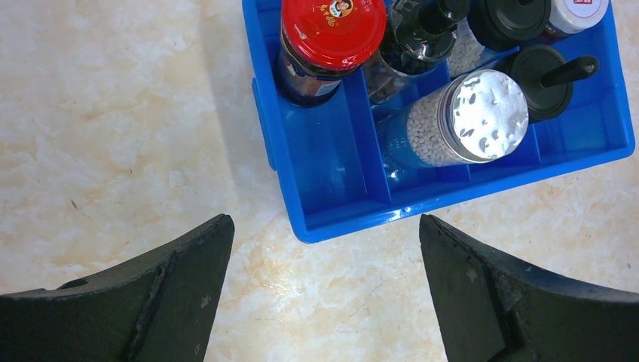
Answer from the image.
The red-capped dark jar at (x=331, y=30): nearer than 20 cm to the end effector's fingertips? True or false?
True
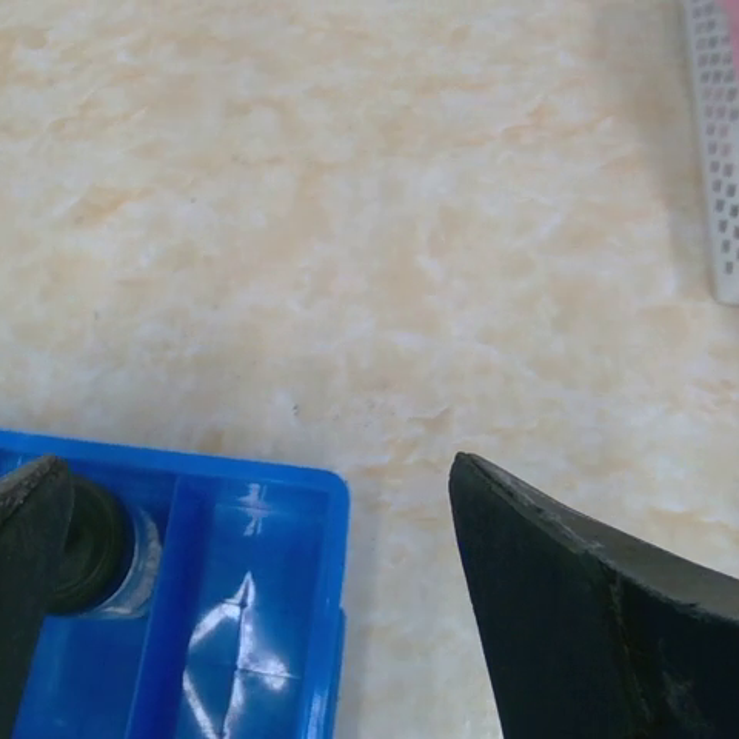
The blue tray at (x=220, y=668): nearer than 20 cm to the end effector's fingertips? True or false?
False
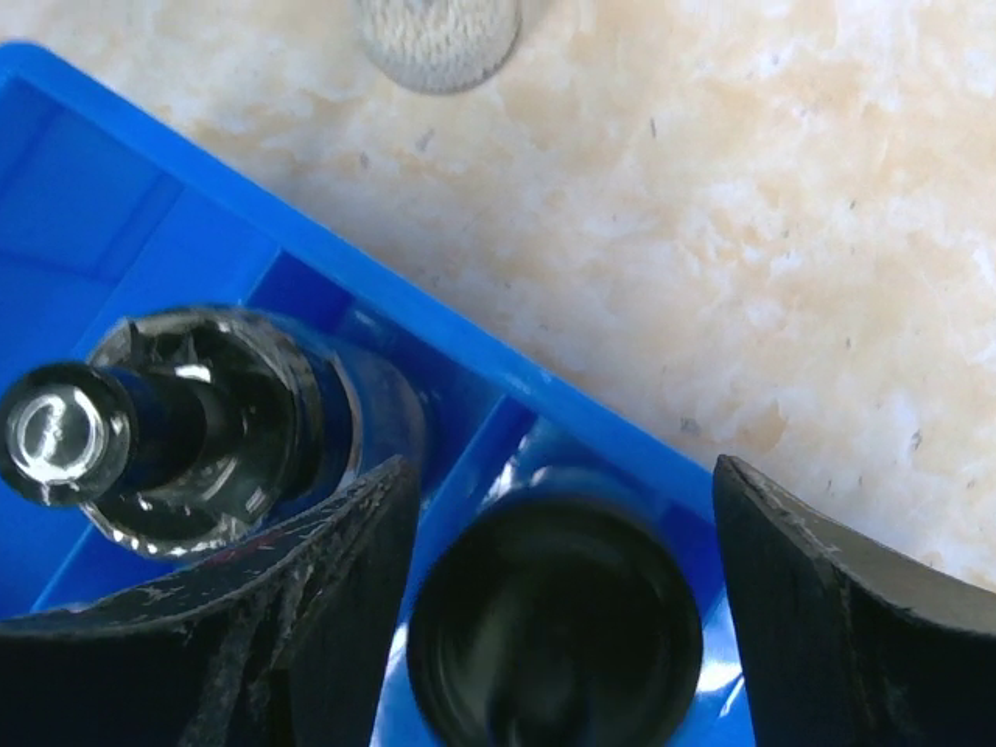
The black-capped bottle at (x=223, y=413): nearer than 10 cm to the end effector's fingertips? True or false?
True
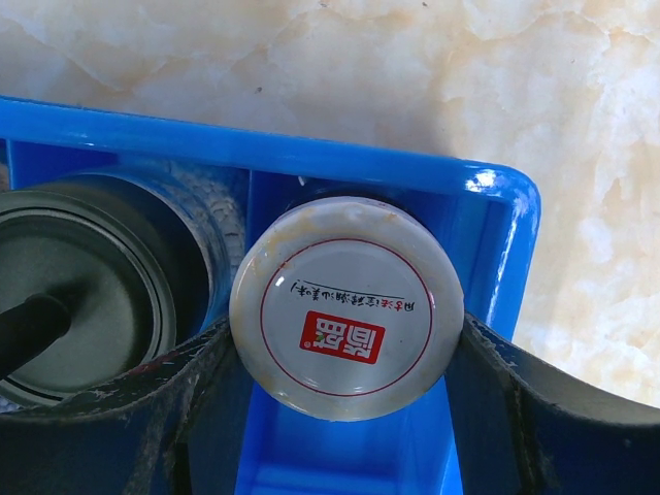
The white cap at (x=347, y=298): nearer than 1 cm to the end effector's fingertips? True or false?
False
